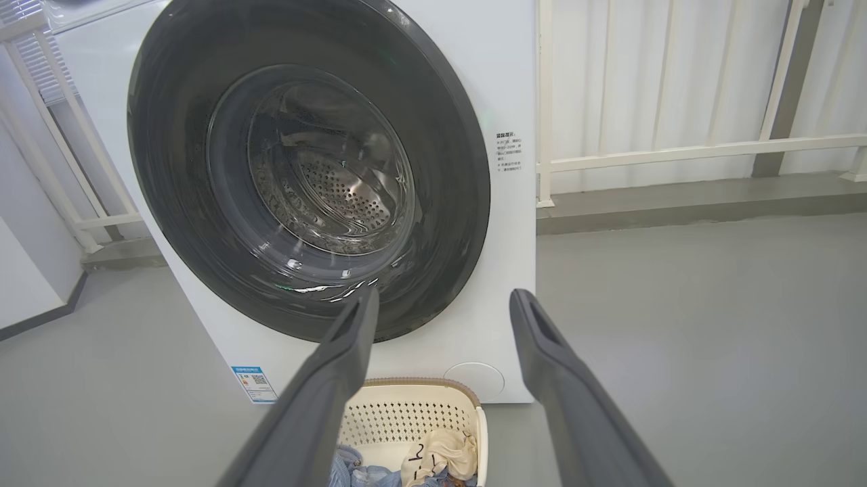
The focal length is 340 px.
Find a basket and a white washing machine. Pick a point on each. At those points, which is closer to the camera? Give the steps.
Basket: at (398, 408), depth ≈ 54.2 cm
White washing machine: at (314, 124), depth ≈ 44.8 cm
Depths: 44.8 < 54.2
Answer: white washing machine
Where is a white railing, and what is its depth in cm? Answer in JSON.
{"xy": [766, 144], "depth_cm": 101.4}
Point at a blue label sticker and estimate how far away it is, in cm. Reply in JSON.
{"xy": [251, 376], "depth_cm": 61.7}
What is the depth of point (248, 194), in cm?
48.4
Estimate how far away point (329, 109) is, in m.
0.425
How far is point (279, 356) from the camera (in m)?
0.582
